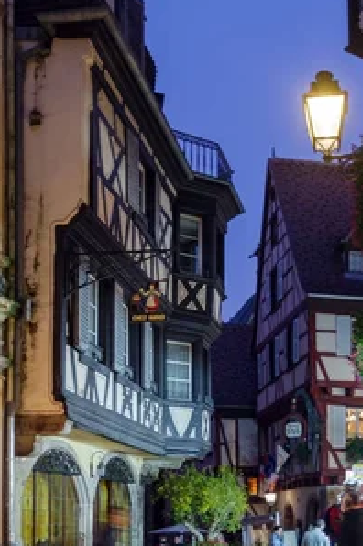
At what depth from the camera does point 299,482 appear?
41.4 meters

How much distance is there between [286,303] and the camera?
42495 millimetres

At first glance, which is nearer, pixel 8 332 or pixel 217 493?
pixel 8 332

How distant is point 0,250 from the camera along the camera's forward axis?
1663 centimetres

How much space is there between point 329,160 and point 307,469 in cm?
3040

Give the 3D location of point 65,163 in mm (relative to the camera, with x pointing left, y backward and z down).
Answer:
(1727, -17626, -1615)

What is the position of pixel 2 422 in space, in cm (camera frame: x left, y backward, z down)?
(251, -1645, 209)

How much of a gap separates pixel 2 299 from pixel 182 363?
11898 millimetres

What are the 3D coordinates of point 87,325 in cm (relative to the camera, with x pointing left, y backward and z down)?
(155, -1944, 86)

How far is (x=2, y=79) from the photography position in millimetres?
17220

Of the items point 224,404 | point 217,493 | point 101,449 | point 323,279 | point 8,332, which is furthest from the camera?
point 224,404

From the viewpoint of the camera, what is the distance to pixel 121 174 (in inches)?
844

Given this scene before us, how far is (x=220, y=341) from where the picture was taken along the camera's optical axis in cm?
5227

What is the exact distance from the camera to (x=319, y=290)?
3955 centimetres

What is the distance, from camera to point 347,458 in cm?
3827

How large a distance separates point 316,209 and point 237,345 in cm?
1159

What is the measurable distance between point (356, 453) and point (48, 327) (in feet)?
73.7

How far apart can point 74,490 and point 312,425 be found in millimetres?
19391

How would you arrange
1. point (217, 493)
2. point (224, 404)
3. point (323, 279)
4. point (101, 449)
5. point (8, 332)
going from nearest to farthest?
point (8, 332)
point (101, 449)
point (217, 493)
point (323, 279)
point (224, 404)

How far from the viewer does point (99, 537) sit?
1209cm

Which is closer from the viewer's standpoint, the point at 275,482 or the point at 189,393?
the point at 189,393

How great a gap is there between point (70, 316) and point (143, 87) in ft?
17.3

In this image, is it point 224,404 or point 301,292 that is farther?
point 224,404
